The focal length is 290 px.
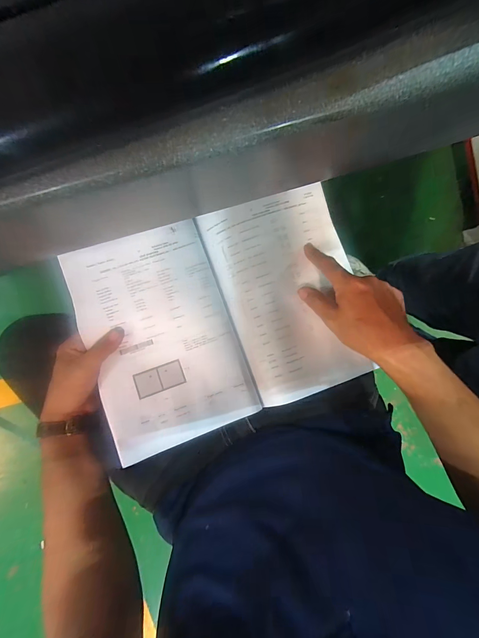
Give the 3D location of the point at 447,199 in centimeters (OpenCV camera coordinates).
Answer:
(80.1, -46.1, 111.7)

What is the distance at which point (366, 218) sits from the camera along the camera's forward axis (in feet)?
4.00

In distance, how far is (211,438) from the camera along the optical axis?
415mm

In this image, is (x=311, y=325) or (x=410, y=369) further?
(x=311, y=325)

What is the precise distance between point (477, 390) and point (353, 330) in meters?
0.25

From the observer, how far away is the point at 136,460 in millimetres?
371

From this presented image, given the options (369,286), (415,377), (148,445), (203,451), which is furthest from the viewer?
(203,451)

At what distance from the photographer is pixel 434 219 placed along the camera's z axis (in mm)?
1144

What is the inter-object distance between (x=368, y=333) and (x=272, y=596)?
0.24m

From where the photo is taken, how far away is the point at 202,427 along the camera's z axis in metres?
0.39

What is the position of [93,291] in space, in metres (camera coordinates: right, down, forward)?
(-0.197, -0.037, 0.391)

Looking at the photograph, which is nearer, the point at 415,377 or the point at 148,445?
the point at 415,377

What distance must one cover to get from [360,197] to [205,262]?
3.364 feet

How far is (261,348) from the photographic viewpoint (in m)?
0.39

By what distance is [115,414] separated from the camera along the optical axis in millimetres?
374

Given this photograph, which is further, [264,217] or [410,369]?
[264,217]

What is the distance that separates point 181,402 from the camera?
0.39 m

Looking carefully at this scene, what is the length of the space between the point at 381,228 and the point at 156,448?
123.6 centimetres

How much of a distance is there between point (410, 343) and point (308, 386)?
13.9 cm

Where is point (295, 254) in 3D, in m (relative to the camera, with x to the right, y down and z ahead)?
(0.078, -0.090, 0.404)

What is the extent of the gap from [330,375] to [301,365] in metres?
0.04

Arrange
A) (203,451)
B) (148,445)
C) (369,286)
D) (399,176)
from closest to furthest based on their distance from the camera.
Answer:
(369,286) < (148,445) < (203,451) < (399,176)

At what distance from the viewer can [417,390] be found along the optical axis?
0.968ft
